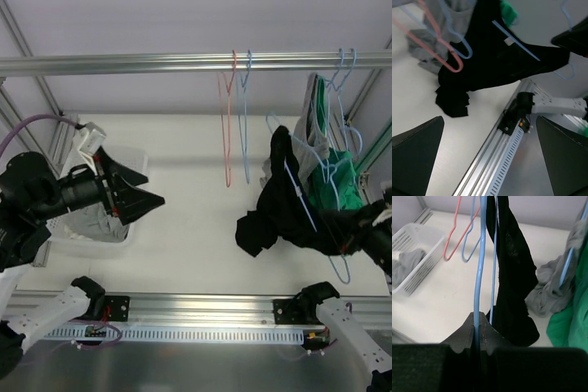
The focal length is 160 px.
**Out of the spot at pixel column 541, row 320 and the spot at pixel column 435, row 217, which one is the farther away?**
That would be the spot at pixel column 435, row 217.

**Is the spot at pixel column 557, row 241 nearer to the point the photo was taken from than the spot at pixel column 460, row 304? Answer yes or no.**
no

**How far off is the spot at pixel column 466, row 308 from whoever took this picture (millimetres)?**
Roughly 602 mm from the viewpoint.

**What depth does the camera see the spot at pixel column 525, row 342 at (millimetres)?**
That's 485 mm.

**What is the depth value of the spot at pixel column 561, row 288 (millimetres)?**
475 mm from the camera.

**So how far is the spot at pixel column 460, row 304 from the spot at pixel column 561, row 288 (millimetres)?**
Around 356 mm, point to point.

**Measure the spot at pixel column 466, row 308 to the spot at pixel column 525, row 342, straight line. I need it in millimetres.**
Straight line: 246 mm.

